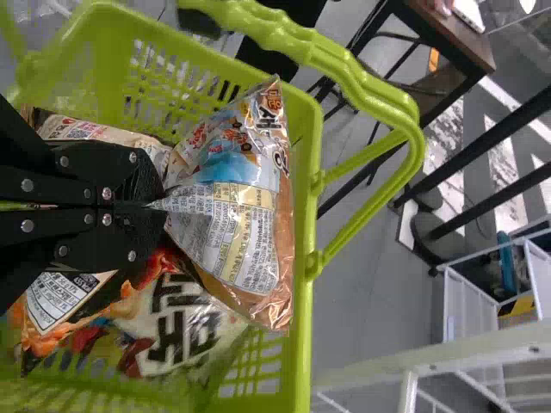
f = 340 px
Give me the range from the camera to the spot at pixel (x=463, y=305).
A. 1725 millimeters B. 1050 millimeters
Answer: A. 1725 millimeters
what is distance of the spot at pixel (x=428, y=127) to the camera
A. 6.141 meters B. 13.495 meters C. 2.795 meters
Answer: C. 2.795 meters
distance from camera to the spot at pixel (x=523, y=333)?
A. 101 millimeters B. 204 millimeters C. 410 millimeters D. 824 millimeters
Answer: B. 204 millimeters
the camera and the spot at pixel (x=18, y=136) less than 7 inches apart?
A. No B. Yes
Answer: B. Yes
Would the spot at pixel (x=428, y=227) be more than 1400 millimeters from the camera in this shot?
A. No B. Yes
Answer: B. Yes
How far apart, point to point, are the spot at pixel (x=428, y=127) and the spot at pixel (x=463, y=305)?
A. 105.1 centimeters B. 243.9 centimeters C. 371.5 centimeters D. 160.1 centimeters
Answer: D. 160.1 centimeters
